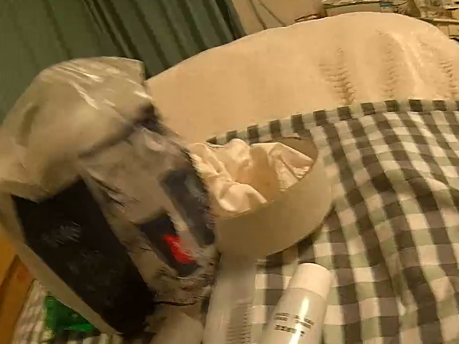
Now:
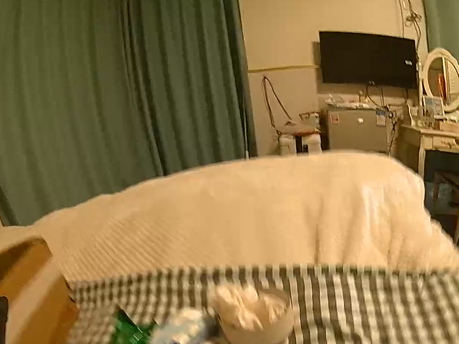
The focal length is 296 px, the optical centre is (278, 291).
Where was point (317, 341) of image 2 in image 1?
[385, 219]
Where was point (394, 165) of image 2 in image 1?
[419, 21]
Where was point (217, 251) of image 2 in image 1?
[197, 129]
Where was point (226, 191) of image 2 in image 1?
[207, 68]
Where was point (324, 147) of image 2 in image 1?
hidden
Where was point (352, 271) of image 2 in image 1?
[414, 106]
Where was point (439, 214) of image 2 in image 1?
out of view
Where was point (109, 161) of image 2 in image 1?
hidden
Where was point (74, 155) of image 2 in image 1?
hidden
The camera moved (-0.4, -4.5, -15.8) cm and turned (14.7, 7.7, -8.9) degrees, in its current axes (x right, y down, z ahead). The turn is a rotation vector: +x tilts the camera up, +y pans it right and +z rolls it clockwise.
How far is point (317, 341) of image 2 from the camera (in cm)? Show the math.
Match in image 1: (385, 219)
Lens distortion: too large to triangulate
Depth by eye ~ 30.7 cm
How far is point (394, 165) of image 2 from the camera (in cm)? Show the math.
Match in image 1: (419, 21)
Lens distortion: too large to triangulate
Depth by eye ~ 60.3 cm
